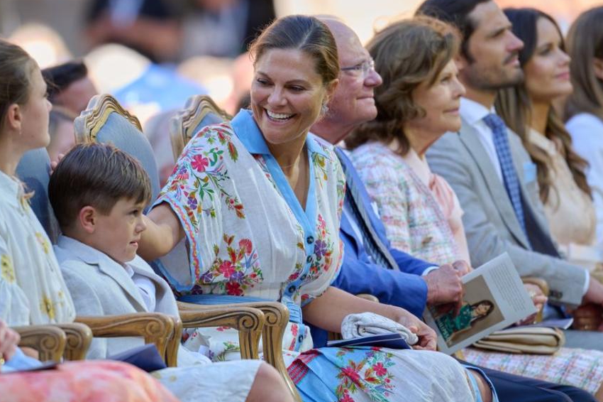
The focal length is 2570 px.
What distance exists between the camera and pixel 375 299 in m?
8.54

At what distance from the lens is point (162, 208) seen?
7480mm

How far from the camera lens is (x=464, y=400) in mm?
7479

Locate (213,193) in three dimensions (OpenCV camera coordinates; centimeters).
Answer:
(-26, -2, 762)

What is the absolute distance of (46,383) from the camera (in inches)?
200

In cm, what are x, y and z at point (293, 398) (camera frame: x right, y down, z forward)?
(-2, 52, 682)

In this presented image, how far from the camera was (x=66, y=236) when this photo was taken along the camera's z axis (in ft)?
22.6

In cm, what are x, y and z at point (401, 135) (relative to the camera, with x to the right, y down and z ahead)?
(39, -25, 991)

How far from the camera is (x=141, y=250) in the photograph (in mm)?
7226

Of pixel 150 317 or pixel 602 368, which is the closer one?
pixel 150 317

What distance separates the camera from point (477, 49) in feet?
37.6

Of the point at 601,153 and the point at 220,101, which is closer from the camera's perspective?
the point at 601,153

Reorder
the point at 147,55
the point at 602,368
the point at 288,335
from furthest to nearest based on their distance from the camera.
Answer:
the point at 147,55
the point at 602,368
the point at 288,335

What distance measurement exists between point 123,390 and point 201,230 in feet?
7.81

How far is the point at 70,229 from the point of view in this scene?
6.87 metres

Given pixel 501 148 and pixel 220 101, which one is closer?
pixel 501 148

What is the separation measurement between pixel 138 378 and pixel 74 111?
6.11 metres

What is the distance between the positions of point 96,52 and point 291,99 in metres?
15.8

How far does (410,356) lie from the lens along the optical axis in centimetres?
744

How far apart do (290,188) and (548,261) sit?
281cm

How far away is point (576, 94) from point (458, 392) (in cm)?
657

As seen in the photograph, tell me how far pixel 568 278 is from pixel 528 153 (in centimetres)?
142

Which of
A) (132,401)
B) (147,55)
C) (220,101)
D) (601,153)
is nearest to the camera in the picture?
(132,401)
